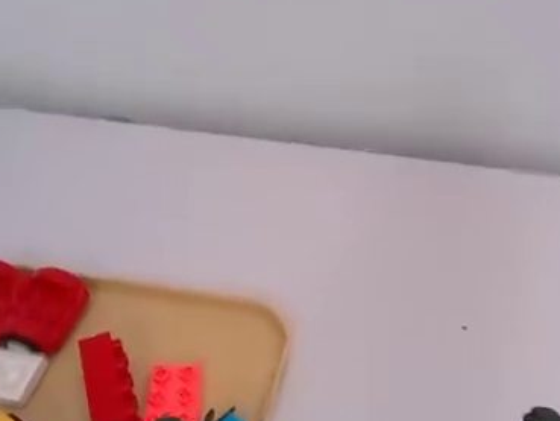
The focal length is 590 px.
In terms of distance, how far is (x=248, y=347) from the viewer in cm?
40.3

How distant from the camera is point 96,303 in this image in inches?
17.25

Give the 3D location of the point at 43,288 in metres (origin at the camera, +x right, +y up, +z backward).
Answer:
(-0.160, -0.053, -0.423)

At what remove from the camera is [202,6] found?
0.52 metres

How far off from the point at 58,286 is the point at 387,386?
23.3cm

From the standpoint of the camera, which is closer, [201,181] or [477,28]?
[477,28]

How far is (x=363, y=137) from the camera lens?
56.8cm

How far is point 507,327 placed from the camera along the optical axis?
1.321 ft

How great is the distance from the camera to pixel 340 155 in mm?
547

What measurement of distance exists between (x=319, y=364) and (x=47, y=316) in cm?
18.2

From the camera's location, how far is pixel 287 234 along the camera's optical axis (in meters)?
0.48

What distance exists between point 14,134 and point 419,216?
38.9cm

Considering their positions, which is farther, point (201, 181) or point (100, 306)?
point (201, 181)

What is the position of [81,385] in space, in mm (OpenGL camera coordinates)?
(-127, -113, -395)

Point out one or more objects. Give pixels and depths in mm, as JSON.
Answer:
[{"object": "dark red block", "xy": [110, 391], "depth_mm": 353}, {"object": "brighter red block", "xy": [175, 394], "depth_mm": 371}]

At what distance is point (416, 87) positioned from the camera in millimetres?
517

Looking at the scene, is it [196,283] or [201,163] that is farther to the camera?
[201,163]

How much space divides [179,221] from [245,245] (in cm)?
6.2
